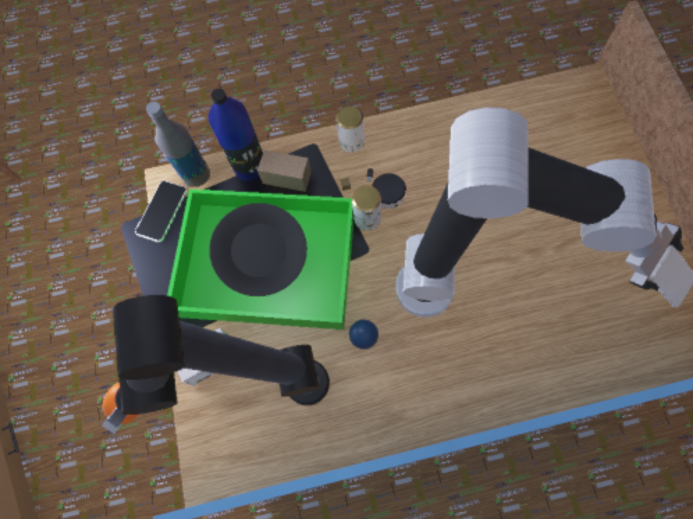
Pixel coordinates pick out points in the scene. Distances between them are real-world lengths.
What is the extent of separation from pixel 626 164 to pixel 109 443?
6.432 feet

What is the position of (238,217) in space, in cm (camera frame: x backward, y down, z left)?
(-133.3, -9.8, 25.2)

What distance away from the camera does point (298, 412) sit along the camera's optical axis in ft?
4.171

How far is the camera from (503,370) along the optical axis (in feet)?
4.184

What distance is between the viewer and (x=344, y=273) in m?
1.292

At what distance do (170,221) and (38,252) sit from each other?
1.253 meters

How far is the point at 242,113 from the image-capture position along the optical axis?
1.248 m

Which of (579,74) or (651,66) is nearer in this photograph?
(651,66)

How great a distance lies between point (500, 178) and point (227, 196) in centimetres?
83.8

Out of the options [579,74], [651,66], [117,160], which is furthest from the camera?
[117,160]

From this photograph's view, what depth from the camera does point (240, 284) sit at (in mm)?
1297

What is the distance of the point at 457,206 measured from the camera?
76.8 cm

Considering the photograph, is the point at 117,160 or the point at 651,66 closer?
the point at 651,66

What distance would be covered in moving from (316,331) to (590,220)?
2.249 ft

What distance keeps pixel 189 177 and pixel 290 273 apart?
366 millimetres

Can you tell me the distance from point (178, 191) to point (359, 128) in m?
0.489

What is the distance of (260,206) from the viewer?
1342mm

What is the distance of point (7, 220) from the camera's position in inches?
95.48

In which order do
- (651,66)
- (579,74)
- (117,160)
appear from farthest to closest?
(117,160), (579,74), (651,66)

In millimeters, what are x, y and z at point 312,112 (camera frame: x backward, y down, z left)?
(-2518, -655, 151)

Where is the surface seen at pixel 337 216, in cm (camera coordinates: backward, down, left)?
(-141.7, -10.7, 2.3)

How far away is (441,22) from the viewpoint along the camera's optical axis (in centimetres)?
263.9
